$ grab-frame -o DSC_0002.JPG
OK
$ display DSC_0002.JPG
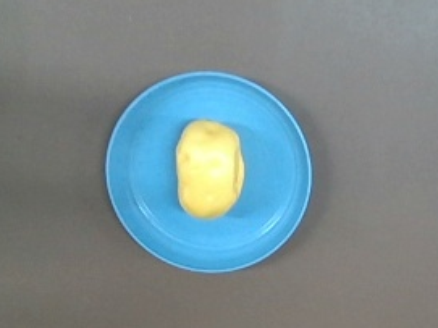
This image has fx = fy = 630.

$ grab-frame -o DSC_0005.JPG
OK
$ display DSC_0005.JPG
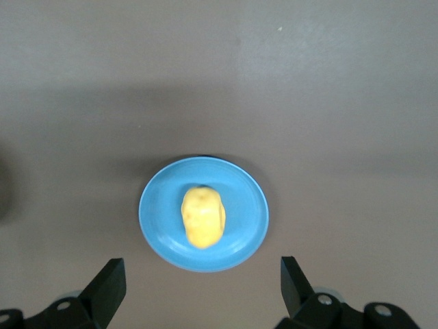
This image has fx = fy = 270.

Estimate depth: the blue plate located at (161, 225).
The distance between the lens and the blue plate located at (161, 225) is 43.8 cm.

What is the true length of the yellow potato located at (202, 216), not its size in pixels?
The object referred to as the yellow potato located at (202, 216) is roughly 9.1 cm long.

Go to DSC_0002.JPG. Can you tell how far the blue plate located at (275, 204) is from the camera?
The blue plate located at (275, 204) is at a depth of 62.8 cm.

